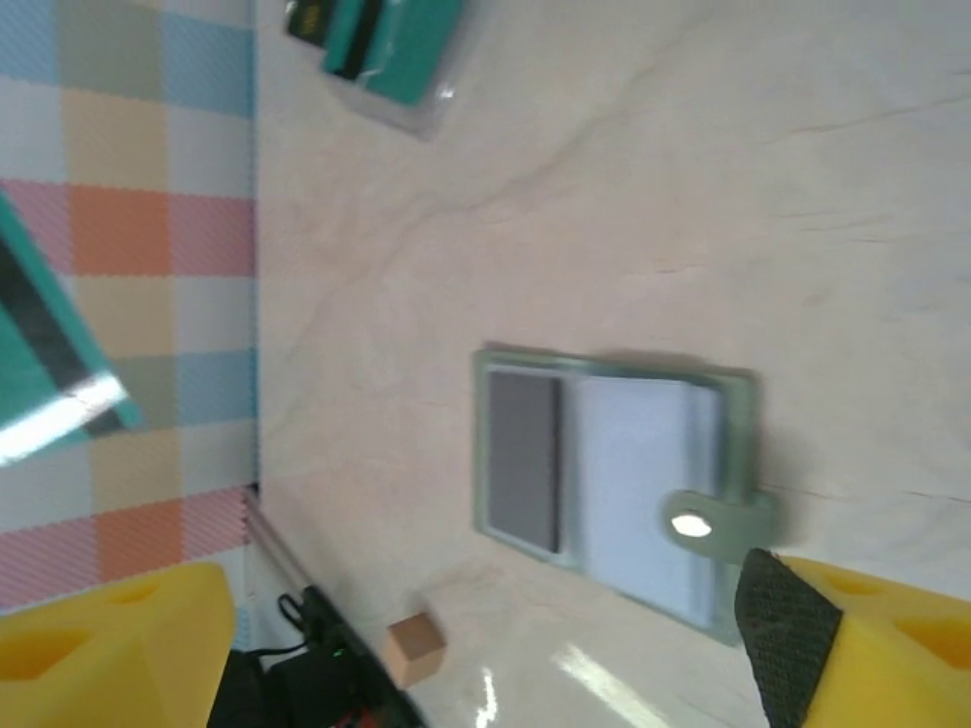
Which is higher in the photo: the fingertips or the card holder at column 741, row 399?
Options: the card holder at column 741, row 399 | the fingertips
the card holder at column 741, row 399
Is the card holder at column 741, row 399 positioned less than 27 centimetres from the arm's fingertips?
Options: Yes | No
Yes
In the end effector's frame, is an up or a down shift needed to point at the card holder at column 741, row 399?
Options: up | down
down
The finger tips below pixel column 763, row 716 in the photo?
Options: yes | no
no
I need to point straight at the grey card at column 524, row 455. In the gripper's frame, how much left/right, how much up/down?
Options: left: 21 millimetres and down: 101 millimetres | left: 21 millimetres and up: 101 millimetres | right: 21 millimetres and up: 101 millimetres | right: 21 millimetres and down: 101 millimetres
right: 21 millimetres and down: 101 millimetres
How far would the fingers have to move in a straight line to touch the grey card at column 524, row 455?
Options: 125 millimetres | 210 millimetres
210 millimetres
